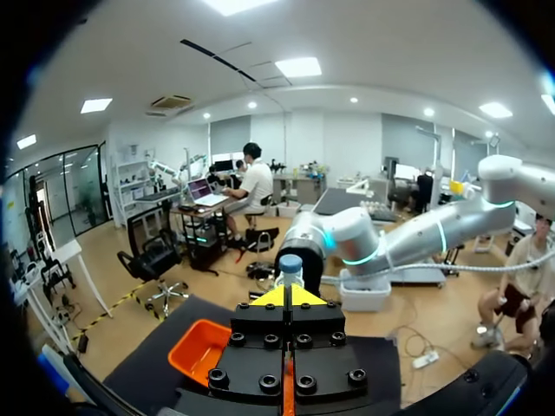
[INFO] greater camera distance (the point at (303, 102), the point at (375, 214)): the point at (303, 102)
[INFO] depth of the point at (329, 111): 4.23 m
[INFO] the point at (265, 206) depth estimate: 2.41 m
[INFO] the point at (130, 185) depth value: 3.15 m
[INFO] distant one of the point at (251, 149), the point at (317, 308): the point at (251, 149)
